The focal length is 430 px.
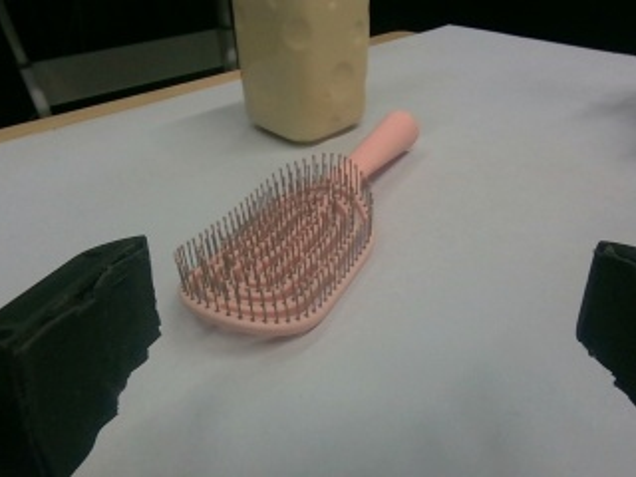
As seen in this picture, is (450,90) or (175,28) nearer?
(450,90)

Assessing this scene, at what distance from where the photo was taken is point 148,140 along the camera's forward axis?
358mm

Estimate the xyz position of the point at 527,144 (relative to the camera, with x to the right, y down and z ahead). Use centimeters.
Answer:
(16.7, -7.5, 33.9)

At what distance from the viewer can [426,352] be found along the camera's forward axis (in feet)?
0.595

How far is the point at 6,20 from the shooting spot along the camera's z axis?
1.351 metres

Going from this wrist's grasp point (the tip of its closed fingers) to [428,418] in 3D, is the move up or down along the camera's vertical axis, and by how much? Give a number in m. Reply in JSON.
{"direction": "down", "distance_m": 0.060}

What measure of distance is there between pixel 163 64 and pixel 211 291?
1.782 meters

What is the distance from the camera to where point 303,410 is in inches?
6.36

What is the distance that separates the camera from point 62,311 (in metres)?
0.065

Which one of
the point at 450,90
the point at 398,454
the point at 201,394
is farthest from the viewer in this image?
the point at 450,90

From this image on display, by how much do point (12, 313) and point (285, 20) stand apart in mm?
274

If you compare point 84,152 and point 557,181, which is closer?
point 557,181

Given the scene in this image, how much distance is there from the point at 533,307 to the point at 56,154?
351 mm

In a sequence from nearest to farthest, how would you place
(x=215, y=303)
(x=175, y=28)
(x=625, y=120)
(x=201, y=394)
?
1. (x=201, y=394)
2. (x=215, y=303)
3. (x=625, y=120)
4. (x=175, y=28)

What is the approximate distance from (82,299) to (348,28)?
0.296 metres

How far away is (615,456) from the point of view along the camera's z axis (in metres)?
0.145

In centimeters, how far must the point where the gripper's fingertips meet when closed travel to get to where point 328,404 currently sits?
7.7

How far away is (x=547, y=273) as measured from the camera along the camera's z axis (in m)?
0.218

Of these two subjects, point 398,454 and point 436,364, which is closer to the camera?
point 398,454

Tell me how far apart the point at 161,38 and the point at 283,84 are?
1687mm

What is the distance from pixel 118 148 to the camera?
346 mm

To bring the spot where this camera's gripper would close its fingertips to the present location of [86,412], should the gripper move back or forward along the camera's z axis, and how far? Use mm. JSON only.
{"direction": "back", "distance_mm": 45}

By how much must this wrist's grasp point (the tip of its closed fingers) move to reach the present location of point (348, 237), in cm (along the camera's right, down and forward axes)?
(0.4, -0.7, 11.4)

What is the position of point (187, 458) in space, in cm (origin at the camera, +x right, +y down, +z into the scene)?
(-4.5, 7.6, 14.8)

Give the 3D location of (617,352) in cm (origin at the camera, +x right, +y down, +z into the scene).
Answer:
(5.6, 2.1, 7.9)

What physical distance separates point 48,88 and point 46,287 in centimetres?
180.5

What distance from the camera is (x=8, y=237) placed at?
0.252m
